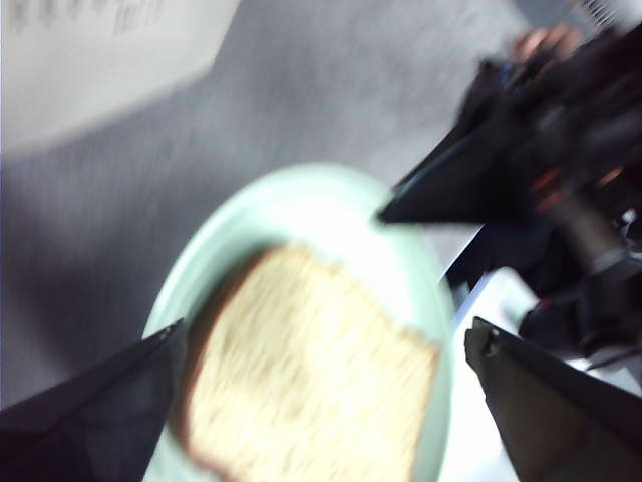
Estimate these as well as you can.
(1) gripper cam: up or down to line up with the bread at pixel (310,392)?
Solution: down
